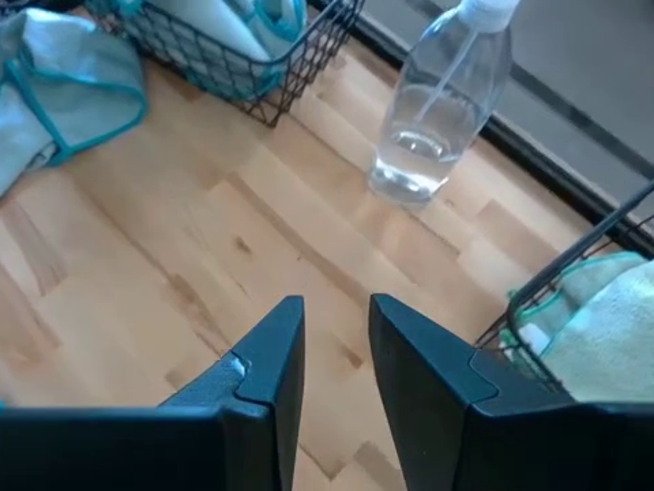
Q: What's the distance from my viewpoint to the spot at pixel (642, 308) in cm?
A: About 31.9 cm.
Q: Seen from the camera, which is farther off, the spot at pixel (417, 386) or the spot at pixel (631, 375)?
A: The spot at pixel (631, 375) is the more distant one.
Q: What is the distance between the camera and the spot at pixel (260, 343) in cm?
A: About 7.7 cm from the camera.
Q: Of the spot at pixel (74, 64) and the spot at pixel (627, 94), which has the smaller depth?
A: That would be the spot at pixel (74, 64).
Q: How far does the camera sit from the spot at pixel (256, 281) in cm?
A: Looks like 40.8 cm.
